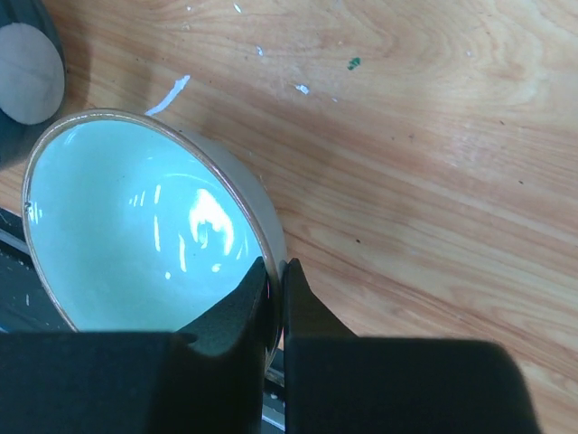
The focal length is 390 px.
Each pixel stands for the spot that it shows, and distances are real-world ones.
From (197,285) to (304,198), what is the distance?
65 mm

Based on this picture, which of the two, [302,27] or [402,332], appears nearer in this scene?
[302,27]

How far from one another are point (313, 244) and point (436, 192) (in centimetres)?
6.4

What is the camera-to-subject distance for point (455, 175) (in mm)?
167

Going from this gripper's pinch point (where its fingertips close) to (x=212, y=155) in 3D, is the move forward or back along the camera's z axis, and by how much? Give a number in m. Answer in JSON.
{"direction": "back", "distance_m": 0.023}

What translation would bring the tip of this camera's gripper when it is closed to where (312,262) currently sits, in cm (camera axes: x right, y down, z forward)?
(1.6, 0.5, 5.1)

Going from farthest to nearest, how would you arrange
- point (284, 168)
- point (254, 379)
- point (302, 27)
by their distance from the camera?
point (284, 168) → point (302, 27) → point (254, 379)

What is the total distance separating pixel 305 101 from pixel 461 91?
2.61 inches

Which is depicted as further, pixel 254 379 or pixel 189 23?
pixel 189 23

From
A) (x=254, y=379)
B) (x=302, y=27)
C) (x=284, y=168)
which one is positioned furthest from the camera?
(x=284, y=168)

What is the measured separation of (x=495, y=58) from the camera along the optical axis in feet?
0.491

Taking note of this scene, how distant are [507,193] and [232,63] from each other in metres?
0.136

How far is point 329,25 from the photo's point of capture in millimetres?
165

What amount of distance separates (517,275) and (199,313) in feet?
0.473

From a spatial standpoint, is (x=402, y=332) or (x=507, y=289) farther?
(x=402, y=332)

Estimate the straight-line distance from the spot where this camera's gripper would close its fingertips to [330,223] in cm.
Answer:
5.0

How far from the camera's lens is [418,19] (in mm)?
154

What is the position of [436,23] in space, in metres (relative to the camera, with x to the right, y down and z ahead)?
(0.059, -0.077, 0.152)

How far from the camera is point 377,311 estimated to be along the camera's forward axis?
19.7 centimetres

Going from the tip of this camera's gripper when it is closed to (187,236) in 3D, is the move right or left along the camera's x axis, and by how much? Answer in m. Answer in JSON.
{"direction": "left", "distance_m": 0.043}

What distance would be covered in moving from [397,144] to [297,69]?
56 mm

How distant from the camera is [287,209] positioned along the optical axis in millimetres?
196

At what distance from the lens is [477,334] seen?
0.604 feet

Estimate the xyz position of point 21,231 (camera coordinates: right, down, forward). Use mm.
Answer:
(-182, 9, 265)

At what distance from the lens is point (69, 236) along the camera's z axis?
0.171 m

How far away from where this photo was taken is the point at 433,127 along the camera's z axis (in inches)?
6.45

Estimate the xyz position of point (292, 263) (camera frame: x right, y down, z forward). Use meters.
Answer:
(0.001, 0.016, 0.138)
